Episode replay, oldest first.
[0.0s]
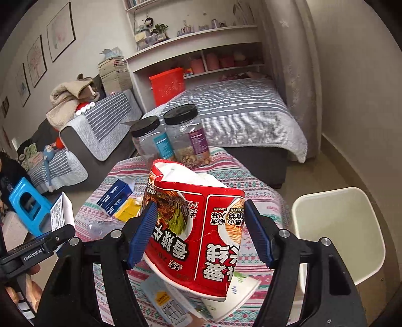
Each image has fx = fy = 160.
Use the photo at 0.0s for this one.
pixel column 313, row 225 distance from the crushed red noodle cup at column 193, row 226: 0.393 m.
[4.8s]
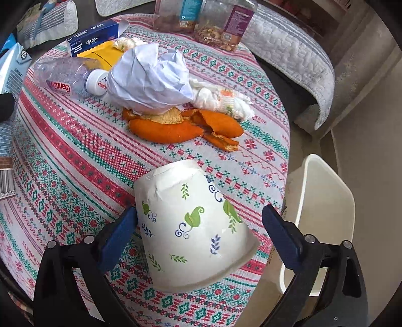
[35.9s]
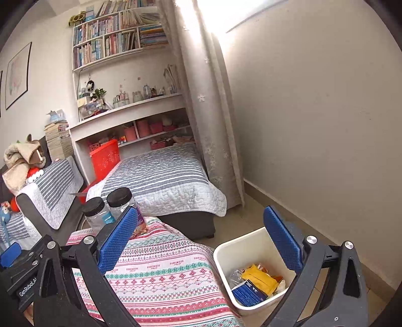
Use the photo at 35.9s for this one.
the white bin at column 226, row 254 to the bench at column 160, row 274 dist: 0.202 m.
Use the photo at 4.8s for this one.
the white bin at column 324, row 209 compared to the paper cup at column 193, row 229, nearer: The paper cup.
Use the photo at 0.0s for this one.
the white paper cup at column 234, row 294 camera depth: 0.141 m.
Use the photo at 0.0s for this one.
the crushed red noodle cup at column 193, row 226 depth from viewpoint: 0.099 m.
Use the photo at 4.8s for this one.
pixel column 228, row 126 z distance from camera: 0.159 m.
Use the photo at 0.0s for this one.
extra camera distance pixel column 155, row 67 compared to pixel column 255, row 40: 0.415 m.
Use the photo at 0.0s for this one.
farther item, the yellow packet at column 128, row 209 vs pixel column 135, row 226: The yellow packet at column 128, row 209.
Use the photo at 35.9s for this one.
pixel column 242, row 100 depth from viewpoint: 0.813 m.
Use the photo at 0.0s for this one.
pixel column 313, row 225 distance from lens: 0.314 m.
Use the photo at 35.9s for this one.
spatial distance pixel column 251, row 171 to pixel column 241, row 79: 0.563 m.
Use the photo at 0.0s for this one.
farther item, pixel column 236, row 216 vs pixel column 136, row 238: Pixel column 236, row 216.
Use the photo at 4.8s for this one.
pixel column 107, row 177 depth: 0.127 m.
